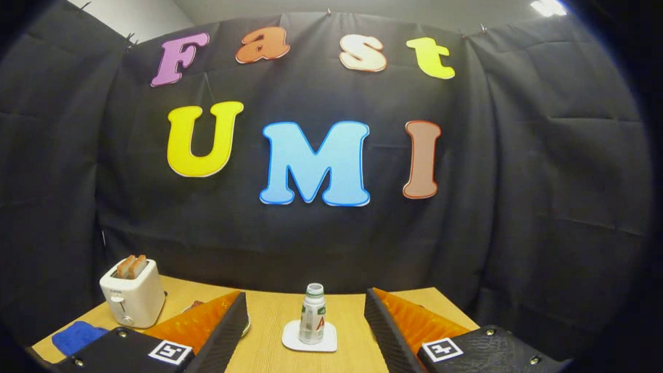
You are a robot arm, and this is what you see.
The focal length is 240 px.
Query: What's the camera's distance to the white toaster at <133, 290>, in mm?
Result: ~355mm
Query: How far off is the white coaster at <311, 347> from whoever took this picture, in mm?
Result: ~442mm
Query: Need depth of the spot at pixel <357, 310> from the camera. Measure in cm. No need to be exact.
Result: ~64cm
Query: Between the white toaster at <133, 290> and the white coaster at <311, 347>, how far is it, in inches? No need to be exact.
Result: ~18in
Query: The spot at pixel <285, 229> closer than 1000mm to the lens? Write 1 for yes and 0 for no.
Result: 1
